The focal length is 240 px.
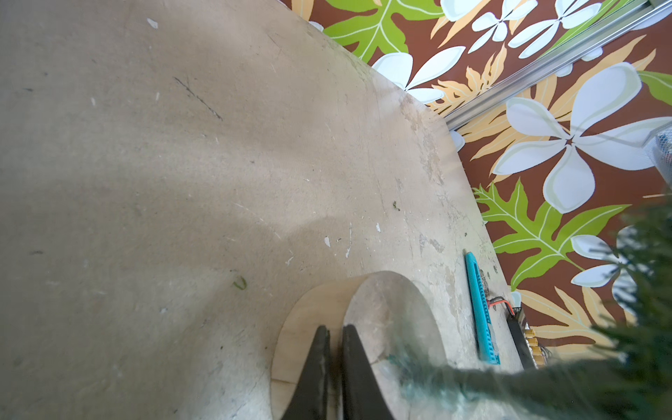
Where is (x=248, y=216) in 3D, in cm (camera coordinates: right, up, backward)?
(-5.2, -0.5, -14.2)

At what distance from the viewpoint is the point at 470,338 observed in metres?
0.297

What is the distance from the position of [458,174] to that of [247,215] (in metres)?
0.486

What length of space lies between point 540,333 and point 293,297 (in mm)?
642

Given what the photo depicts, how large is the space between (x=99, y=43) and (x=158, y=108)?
0.119 feet

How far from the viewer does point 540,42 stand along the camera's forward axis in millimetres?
440

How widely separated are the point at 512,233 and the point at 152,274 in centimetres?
66.8

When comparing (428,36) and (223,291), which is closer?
(223,291)

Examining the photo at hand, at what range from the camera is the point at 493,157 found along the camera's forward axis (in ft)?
1.880

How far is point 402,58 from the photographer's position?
0.387 m

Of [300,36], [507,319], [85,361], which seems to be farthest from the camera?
[507,319]

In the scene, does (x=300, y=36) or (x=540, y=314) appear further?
(x=540, y=314)

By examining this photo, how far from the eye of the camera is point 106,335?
0.289 feet

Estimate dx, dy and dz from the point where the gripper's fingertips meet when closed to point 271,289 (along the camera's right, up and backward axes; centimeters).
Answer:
(-3.7, 0.5, -4.2)

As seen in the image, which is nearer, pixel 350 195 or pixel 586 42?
pixel 350 195

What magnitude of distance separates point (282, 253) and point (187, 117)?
0.305 feet

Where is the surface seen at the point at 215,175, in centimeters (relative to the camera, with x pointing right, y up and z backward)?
(-6.9, 1.7, -13.6)

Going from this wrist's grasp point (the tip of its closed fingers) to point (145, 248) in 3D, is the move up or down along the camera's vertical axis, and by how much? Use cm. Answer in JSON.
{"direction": "up", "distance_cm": 3.3}

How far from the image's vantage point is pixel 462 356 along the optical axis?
0.269m

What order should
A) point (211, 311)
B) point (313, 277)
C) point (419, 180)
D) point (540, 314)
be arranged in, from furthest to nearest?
point (540, 314), point (419, 180), point (313, 277), point (211, 311)

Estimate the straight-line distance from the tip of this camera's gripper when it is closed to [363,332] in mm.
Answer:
13

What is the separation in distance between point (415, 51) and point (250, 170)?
36.3 cm

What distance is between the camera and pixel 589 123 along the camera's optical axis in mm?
461

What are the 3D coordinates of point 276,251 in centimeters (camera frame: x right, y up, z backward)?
(-3.6, -2.6, -14.7)

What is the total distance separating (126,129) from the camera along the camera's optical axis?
113 mm

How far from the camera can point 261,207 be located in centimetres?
15.0

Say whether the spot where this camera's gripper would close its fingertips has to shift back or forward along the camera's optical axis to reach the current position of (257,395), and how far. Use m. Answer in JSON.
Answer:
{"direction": "forward", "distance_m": 0.020}
